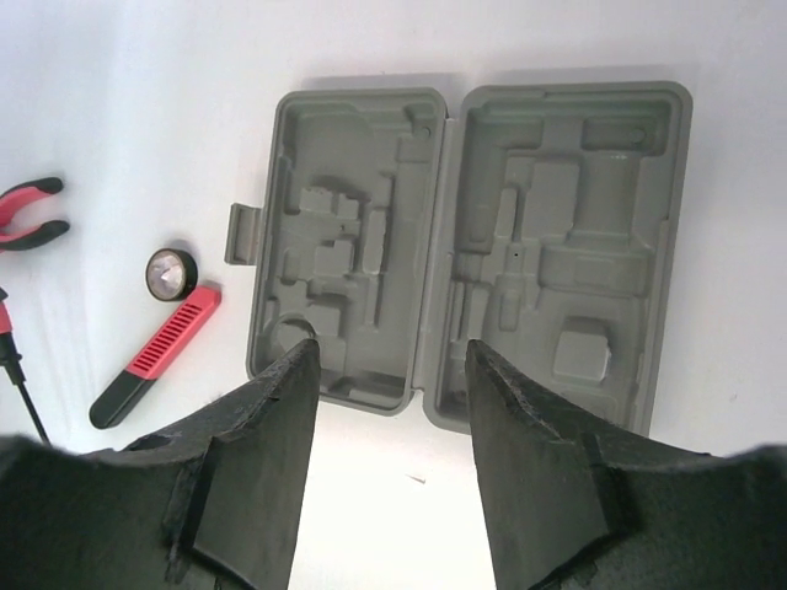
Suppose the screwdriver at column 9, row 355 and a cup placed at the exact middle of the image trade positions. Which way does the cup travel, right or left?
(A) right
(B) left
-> B
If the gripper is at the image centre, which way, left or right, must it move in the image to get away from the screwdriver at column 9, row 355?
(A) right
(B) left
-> A
